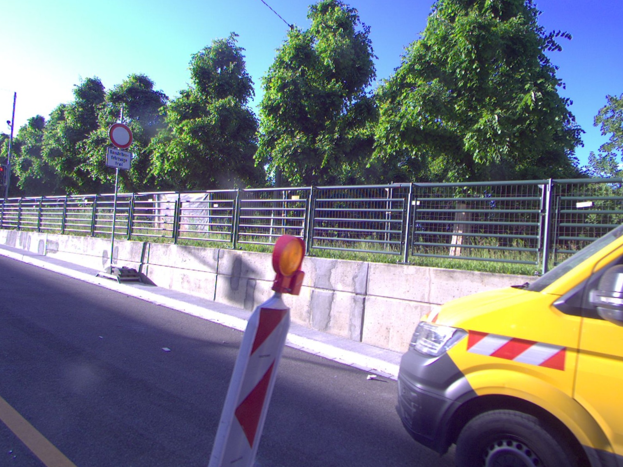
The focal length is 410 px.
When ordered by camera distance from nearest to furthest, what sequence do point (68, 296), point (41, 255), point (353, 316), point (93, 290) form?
point (353, 316), point (68, 296), point (93, 290), point (41, 255)

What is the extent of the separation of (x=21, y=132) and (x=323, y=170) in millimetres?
35013

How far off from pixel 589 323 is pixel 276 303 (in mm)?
5672

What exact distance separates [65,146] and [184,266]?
86.7 feet

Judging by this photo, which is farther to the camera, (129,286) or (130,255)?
(130,255)

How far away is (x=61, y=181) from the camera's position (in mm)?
29199

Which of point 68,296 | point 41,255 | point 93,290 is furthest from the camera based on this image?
point 41,255

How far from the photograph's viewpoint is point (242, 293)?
25.9ft

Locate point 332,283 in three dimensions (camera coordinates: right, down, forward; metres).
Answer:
(0.36, 0.80, 6.64)

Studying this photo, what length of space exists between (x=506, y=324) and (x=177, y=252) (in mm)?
7963

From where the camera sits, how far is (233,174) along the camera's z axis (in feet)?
70.1

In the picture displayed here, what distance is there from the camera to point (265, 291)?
24.7 ft

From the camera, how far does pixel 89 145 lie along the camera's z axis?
80.0 feet

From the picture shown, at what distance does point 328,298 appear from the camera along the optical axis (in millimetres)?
6548

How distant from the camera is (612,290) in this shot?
6.74ft

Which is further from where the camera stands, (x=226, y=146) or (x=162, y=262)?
(x=226, y=146)

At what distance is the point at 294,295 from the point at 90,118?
27490 mm

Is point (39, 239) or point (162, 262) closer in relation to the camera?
point (162, 262)

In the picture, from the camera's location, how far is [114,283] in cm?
963

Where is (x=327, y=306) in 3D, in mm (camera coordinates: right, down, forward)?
(269, 1171, 6681)

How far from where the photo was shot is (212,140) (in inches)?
746

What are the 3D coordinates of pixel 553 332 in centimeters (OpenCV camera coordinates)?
(142, 56, 229)

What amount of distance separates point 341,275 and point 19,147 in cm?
4183
